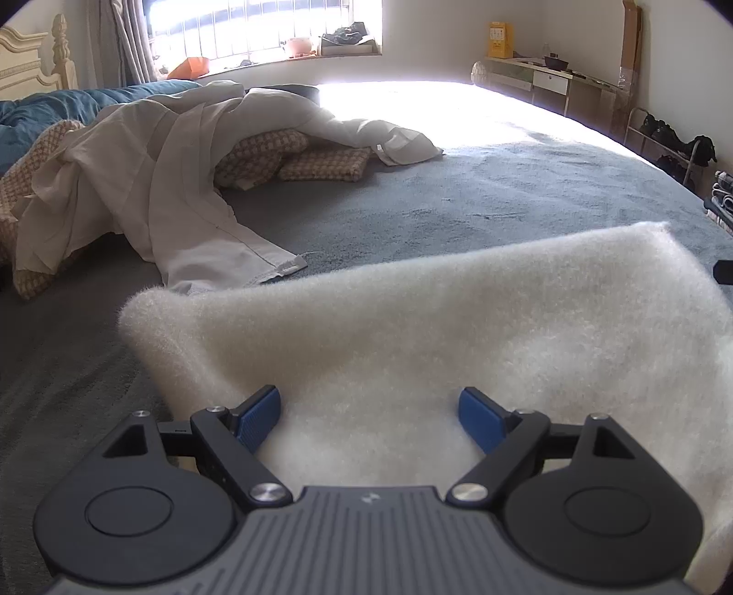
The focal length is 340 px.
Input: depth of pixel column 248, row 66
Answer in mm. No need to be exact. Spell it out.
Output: One thousand six hundred five millimetres.
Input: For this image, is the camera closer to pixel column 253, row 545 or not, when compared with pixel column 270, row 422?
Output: Yes.
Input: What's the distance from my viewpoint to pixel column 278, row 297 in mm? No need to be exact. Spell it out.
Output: One hundred seventy-five millimetres.
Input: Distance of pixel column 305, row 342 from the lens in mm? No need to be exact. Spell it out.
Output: One hundred sixty-one millimetres.
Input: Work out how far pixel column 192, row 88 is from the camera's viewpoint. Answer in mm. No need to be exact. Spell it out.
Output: Nine hundred sixty-two millimetres.
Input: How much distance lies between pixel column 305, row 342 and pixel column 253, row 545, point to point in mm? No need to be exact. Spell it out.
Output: One hundred twenty millimetres.
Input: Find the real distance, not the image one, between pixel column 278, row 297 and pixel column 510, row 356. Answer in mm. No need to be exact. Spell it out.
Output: One hundred twenty-six millimetres.
